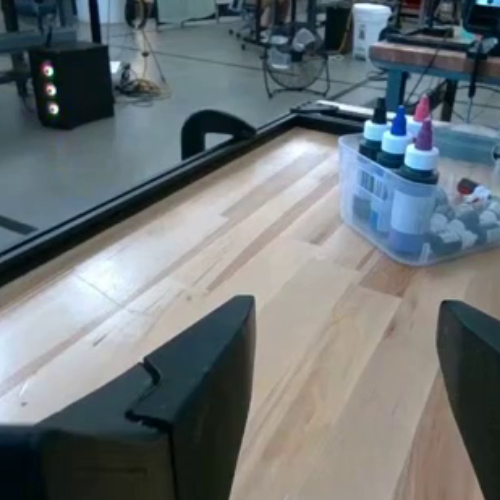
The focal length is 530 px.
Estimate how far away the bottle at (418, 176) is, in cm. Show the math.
Physical size ≈ 11.8 cm
Edges: (405, 252), (429, 119)
Size in pixels = √((429 − 405)² + (252 − 119)²) = 135 px
Distance = focal length × physical size ÷ size in pixels = 530 × 11.8 ÷ 135 = 46.3 cm
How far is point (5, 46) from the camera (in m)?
2.99
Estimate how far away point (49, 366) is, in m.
0.33
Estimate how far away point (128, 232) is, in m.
0.49
